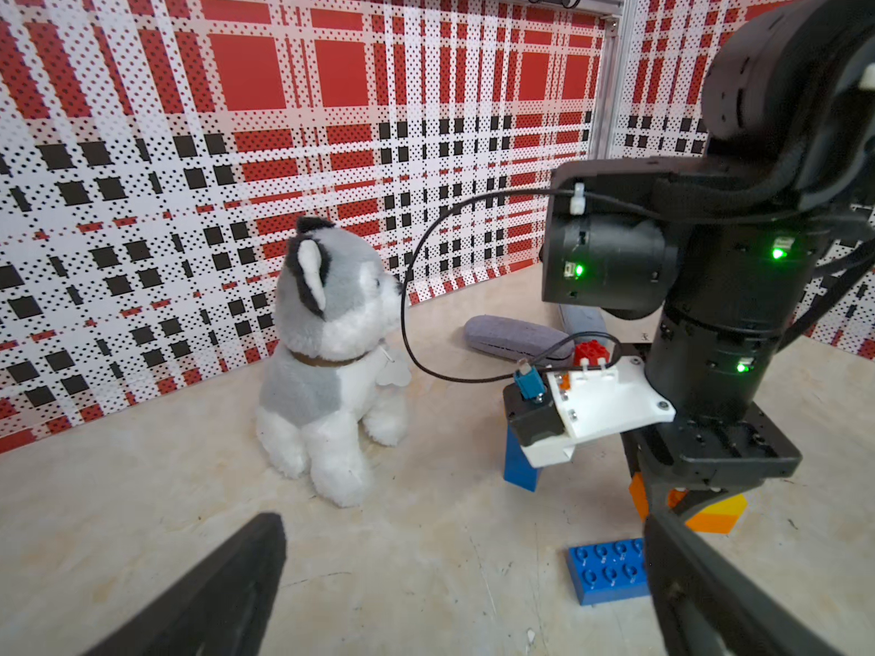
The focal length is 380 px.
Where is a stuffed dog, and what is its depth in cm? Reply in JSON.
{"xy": [334, 382], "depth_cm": 33.6}
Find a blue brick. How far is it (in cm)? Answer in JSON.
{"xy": [608, 574], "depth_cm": 28.5}
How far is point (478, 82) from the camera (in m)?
0.634
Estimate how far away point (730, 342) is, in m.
0.189
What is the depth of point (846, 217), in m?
0.157
